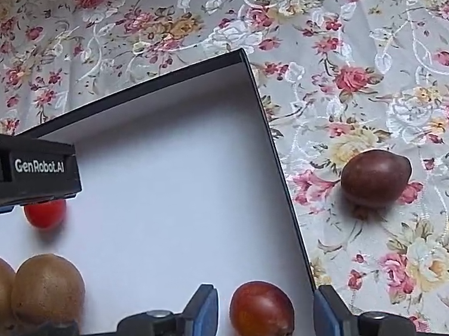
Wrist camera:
Given the location of the red cherry tomato @ (x=46, y=213), the move that brings the dark purple fruit @ (x=375, y=176) there in camera terms is 21.4 centimetres left, 2.4 centimetres down and 3.1 centimetres forward.
To reach the red cherry tomato @ (x=46, y=213), the dark red plum would have to move horizontally in the image, toward the left.
For the red cherry tomato @ (x=46, y=213) versus the dark red plum in the camera frame, the vertical direction is up.
